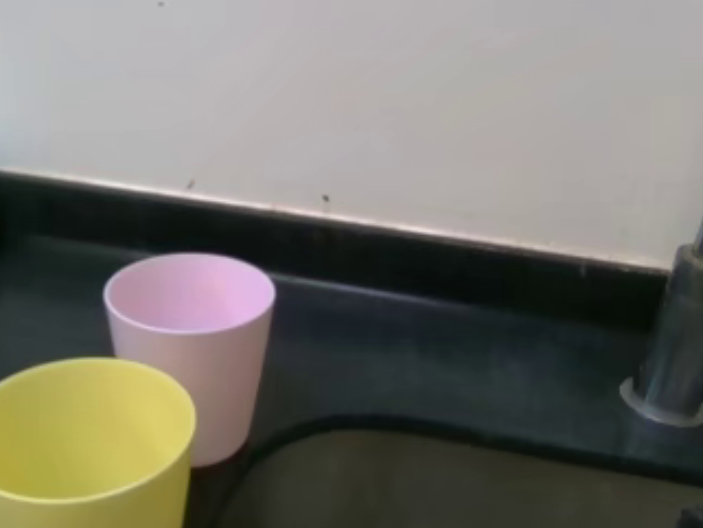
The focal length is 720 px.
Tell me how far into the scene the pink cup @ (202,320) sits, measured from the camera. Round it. 36 centimetres
